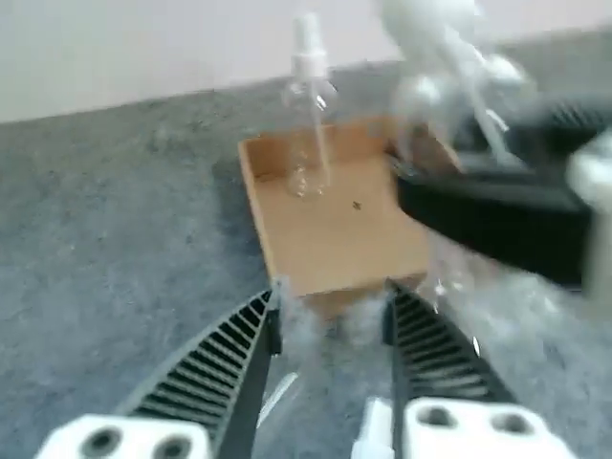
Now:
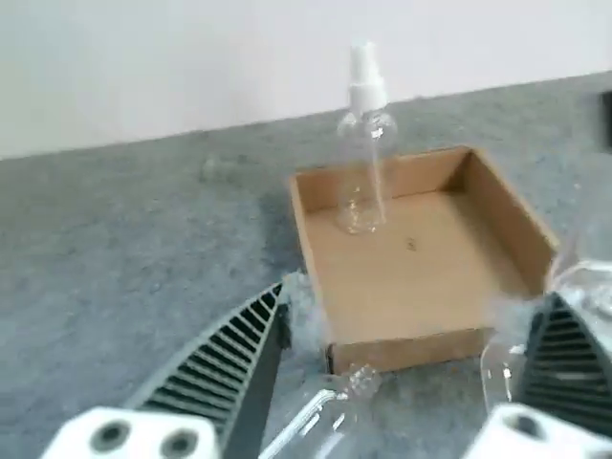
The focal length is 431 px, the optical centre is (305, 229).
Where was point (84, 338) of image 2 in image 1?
[45, 310]
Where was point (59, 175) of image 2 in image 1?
[4, 150]
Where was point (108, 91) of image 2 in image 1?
[48, 60]
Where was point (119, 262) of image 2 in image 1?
[73, 235]
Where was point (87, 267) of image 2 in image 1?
[41, 241]
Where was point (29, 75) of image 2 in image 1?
out of view
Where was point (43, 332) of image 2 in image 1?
[3, 307]
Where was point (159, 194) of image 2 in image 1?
[109, 165]
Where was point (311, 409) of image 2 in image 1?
hidden
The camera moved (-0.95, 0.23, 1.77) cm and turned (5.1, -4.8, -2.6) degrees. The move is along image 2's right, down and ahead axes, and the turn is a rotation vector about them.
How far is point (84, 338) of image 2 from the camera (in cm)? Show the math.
In image 1: (45, 310)
Lens distortion: small
Without the rotation = (45, 310) rotated by (-5.1, 4.8, 2.6) degrees = (84, 335)
Shift in y = 335 − 338 = -3 px, too small to triangulate
Depth ≈ 28.8 cm
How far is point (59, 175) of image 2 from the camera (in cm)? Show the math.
In image 1: (4, 150)
Lens distortion: small
Without the rotation = (4, 150) rotated by (-5.1, 4.8, 2.6) degrees = (61, 180)
Shift in y = 180 − 175 = 5 px, too small to triangulate
Depth ≈ 41.8 cm
